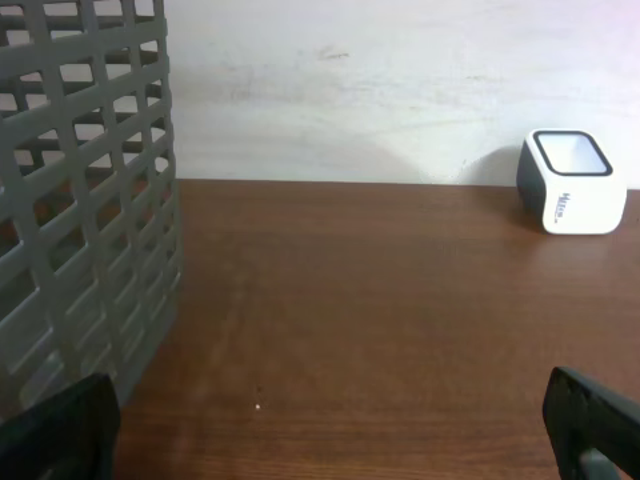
* **the grey basket at pixel (44, 255) side relative to gripper (left/right):** left
* **the grey basket at pixel (44, 255) forward offset from the gripper tips along the approach axis:** 9 cm
